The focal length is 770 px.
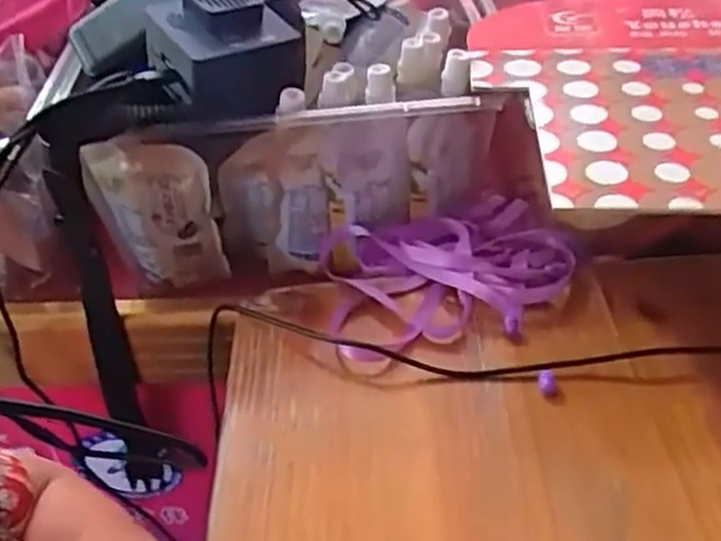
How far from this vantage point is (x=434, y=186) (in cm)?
54.7

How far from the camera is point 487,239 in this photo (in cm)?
51.9

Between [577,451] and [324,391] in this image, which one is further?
[324,391]

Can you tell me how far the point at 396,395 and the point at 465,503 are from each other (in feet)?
0.26

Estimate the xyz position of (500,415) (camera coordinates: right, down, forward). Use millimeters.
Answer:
(74, 77, 406)

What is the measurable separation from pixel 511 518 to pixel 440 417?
0.230 ft

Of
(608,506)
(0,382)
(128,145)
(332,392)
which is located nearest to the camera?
(608,506)

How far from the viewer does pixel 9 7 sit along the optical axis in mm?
654

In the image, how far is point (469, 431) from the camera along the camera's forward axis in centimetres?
40.1

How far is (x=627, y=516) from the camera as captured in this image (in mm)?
354

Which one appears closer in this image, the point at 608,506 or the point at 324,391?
the point at 608,506

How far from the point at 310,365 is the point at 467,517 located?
0.14 metres

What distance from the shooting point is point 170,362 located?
54.7 cm

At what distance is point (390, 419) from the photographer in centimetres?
41.5

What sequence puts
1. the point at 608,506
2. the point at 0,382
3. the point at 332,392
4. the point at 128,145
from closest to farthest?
the point at 608,506 < the point at 332,392 < the point at 128,145 < the point at 0,382

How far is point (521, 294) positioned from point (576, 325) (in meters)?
0.04

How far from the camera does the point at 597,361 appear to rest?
418 millimetres

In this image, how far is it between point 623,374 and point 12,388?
16.21 inches

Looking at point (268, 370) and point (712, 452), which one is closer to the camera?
point (712, 452)

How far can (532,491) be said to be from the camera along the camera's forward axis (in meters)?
0.37

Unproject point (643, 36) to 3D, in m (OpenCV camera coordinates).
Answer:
(0.191, -0.158, 0.517)

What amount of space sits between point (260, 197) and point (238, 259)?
0.07 metres

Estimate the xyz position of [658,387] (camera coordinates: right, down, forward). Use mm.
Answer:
(159, 62, 408)
